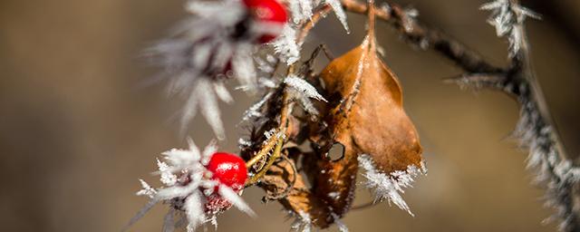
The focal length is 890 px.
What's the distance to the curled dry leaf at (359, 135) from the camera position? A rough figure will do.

0.21 m

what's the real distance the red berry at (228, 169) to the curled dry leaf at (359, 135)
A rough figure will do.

0.04 m

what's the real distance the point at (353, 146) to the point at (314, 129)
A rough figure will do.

0.01 m

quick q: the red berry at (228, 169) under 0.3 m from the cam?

Yes

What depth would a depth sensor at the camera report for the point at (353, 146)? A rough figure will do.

0.21 m

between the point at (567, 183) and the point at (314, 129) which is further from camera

The point at (567, 183)

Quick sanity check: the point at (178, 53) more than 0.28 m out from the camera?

No

